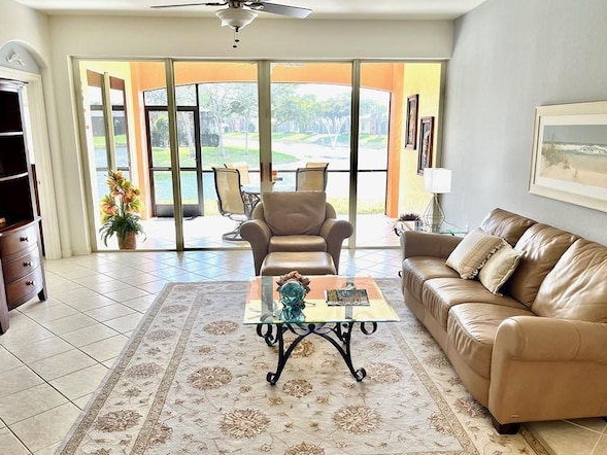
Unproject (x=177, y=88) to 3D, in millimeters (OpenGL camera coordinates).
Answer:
(-1517, 1684, -5730)

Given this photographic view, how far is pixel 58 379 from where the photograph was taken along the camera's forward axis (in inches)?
116

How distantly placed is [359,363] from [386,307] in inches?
17.3

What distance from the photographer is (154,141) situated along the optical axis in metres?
6.12

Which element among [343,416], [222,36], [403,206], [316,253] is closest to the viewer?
[343,416]

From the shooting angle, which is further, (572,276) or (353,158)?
(353,158)

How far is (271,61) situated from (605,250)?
4210mm

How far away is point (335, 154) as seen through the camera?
6.07 m

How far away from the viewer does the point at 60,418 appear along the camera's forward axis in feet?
8.33

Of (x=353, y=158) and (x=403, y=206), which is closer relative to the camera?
(x=353, y=158)

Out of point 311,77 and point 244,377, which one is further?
point 311,77

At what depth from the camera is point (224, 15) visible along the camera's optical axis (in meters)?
3.41

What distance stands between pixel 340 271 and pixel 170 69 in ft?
10.2

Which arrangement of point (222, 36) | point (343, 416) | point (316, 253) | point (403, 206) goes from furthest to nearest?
point (403, 206) → point (222, 36) → point (316, 253) → point (343, 416)

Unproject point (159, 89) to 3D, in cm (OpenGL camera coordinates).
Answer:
(-179, 172, -589)

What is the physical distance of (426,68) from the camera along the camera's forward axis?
20.3ft

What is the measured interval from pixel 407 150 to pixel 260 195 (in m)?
2.35

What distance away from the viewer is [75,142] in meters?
5.64

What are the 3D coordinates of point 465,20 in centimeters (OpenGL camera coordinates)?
(177, 227, -517)

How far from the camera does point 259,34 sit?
5466mm

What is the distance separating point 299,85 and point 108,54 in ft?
7.30

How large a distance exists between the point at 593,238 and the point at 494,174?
1.55 metres

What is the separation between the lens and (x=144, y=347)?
11.0ft
